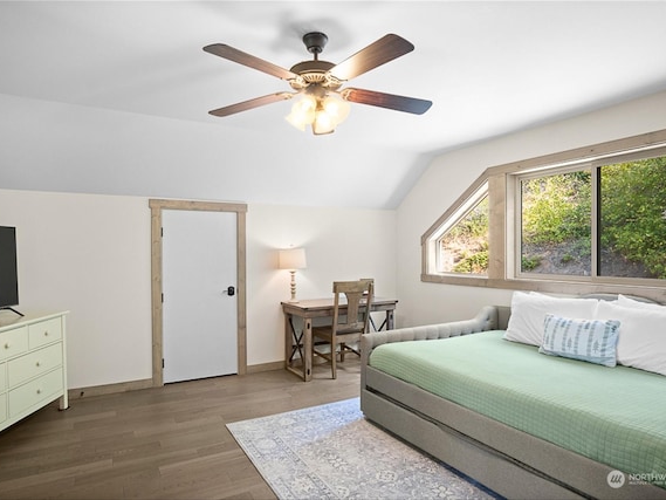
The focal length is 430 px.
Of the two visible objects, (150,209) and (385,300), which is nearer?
(150,209)

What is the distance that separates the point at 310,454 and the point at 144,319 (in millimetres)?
2230

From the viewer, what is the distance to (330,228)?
5.20m

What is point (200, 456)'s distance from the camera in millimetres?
2722

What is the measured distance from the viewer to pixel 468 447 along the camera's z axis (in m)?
2.42

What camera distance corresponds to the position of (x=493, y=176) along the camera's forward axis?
4268mm

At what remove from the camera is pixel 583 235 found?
12.4ft

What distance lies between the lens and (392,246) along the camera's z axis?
566 cm

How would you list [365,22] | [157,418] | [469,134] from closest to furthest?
[365,22] < [157,418] < [469,134]

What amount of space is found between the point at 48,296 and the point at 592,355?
13.9ft

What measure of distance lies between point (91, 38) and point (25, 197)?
2.06m

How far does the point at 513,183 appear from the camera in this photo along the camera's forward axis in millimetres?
4223

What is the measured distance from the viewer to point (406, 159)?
4.87 m

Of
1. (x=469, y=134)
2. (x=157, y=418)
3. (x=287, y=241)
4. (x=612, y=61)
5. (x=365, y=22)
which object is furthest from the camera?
(x=287, y=241)

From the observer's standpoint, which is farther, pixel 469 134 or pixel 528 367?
pixel 469 134

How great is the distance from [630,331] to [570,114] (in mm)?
1763

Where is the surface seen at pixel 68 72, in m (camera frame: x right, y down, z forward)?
(-1.60, -1.07, 2.53)

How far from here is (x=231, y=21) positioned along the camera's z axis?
6.65 ft

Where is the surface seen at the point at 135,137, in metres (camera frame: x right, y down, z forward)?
(-1.64, -0.93, 3.50)

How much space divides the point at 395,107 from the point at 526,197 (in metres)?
2.41

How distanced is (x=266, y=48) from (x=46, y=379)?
2916 mm

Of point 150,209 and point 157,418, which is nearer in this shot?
point 157,418

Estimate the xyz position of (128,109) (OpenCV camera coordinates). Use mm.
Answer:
(-1564, -1071, 3217)
